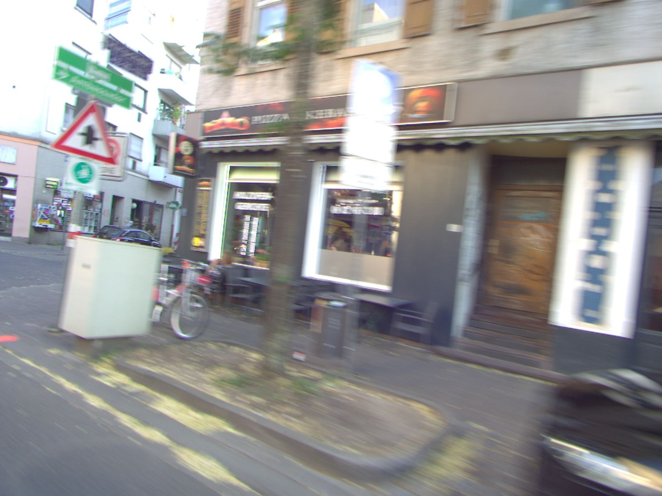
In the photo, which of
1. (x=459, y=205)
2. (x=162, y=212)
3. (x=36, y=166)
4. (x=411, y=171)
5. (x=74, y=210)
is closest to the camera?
(x=459, y=205)

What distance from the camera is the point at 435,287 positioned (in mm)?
6577

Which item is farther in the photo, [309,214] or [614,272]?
[309,214]

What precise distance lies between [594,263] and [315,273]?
485 centimetres

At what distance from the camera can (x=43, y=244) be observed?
20.0 meters

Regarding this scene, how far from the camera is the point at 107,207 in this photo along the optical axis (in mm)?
23781

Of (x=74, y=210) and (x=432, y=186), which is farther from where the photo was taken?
(x=74, y=210)

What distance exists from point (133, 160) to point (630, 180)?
26.0m

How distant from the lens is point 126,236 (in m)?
20.4

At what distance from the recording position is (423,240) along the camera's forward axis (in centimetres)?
673

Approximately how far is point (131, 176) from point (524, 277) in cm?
2441

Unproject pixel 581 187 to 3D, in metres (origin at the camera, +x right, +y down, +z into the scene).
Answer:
(3.51, -0.82, 5.57)

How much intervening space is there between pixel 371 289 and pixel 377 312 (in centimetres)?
53

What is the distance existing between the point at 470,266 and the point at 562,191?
1925 millimetres

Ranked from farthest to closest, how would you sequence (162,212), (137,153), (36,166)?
(162,212) → (137,153) → (36,166)

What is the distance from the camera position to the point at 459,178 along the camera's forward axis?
6480 millimetres

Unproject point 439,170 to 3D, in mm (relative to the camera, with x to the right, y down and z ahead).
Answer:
(1793, -1232, 6668)

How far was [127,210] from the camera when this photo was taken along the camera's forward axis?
2539cm

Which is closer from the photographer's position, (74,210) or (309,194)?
(309,194)

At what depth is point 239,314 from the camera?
793cm

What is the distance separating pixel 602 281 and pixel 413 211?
292 cm

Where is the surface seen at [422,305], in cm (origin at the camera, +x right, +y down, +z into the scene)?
(153, 92, 668)

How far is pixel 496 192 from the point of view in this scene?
720cm
